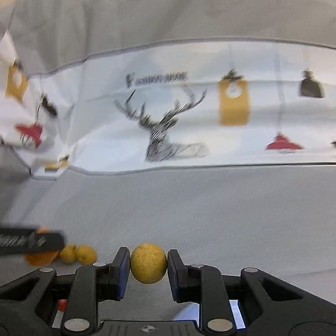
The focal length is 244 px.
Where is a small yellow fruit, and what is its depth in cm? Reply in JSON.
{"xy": [148, 263], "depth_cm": 12.9}
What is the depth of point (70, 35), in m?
0.424
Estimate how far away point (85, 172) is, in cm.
45.5
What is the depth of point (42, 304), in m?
0.069
